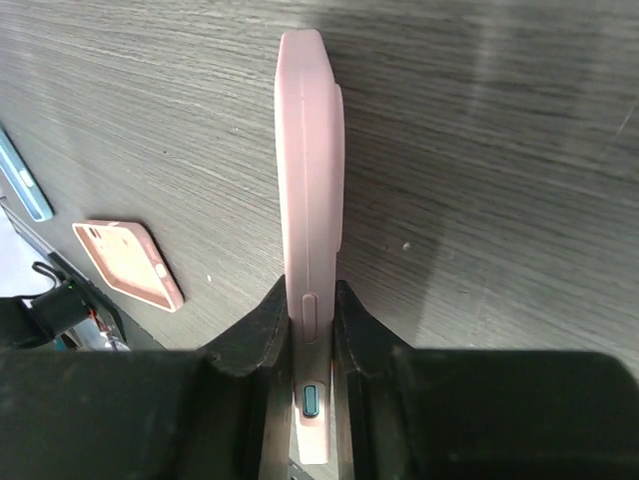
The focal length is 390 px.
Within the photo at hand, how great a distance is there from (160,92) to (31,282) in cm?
82.4

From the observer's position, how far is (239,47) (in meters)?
0.152

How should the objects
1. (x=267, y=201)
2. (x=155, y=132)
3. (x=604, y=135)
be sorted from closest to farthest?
1. (x=604, y=135)
2. (x=267, y=201)
3. (x=155, y=132)

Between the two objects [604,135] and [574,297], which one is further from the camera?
[574,297]

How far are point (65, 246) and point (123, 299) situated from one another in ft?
0.499

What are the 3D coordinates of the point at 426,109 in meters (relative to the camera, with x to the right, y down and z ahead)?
(0.032, -0.039, 0.116)

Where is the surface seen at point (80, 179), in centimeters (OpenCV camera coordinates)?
(-22.0, -5.5, 35.5)

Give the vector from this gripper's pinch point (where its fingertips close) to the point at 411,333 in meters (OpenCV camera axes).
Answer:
(0.042, 0.023, 0.020)

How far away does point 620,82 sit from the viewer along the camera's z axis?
0.085m

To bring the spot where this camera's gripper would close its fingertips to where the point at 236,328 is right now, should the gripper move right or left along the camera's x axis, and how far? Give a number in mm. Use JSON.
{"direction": "left", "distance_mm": 17}

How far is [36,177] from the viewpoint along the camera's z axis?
45.5 centimetres

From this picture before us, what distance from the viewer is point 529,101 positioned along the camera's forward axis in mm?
98

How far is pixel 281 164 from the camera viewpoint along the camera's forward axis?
0.259 feet

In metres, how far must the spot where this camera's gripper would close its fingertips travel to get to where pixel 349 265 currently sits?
0.030

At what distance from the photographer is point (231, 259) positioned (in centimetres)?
24.3

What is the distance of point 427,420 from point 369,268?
0.445 feet

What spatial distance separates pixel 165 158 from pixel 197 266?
84mm

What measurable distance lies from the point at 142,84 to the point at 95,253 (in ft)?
0.908

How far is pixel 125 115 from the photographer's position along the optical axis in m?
0.240

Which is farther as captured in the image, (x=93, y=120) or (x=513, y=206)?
(x=93, y=120)

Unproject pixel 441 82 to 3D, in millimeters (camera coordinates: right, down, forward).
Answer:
(34, -44, 110)

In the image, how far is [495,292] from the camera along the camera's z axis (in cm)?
13.2

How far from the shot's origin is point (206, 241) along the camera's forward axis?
253mm

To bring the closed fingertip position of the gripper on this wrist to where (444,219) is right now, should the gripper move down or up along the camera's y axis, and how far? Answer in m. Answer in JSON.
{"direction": "up", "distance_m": 0.025}

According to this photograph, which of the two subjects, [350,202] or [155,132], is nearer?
[350,202]

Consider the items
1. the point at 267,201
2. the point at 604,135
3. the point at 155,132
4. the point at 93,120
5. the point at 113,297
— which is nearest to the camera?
the point at 604,135

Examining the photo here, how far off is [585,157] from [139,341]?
549 mm
